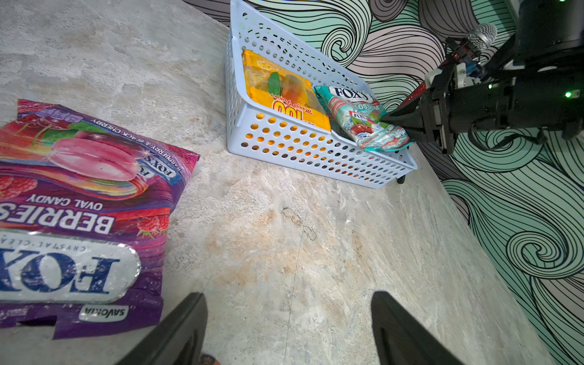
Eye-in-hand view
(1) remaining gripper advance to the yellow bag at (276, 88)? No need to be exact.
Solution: Estimated 25 cm.
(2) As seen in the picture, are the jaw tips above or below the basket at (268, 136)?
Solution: The jaw tips appear below the basket at (268, 136) in the picture.
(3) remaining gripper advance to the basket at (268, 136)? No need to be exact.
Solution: Estimated 19 cm.
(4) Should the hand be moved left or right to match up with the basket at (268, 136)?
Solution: Left, as far as I can tell.
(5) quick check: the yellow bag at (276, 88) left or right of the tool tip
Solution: Easy: left.
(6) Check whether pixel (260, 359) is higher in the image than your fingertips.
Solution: No.
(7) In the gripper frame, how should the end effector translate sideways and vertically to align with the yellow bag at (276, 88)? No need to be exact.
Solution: Move 2 cm left and 7 cm up.
